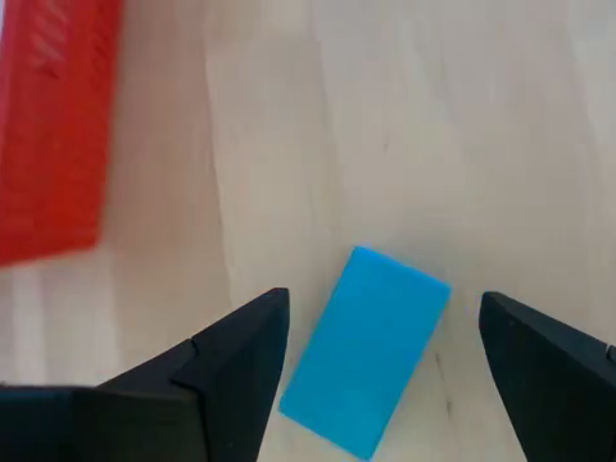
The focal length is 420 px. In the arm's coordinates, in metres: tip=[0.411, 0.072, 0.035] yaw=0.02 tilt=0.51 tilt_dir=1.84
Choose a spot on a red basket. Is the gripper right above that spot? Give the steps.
Red basket: at (21, 108)
Spot straight below the gripper: (387, 305)
Offset right in the picture ≈ -0.105 m
Offset up in the picture ≈ 0.057 m
Picture right, in the arm's axes = (cos(yaw), sin(yaw)) = (cos(0.02), sin(0.02)) = (1.000, 0.020)
Picture up, in the arm's axes = (-sin(yaw), cos(yaw)) = (-0.020, 1.000)
Move = offset right × picture right + offset up × picture up = -0.105 × (1.000, 0.020) + 0.057 × (-0.020, 1.000) = (-0.106, 0.055) m
Goal = tip + move = (0.411, 0.072) + (-0.106, 0.055) = (0.305, 0.127) m
Distance to move = √((-0.106)² + 0.055²) = 0.119 m
Lined up (within 0.02 m)? 0.119 ≥ 0.02, so no
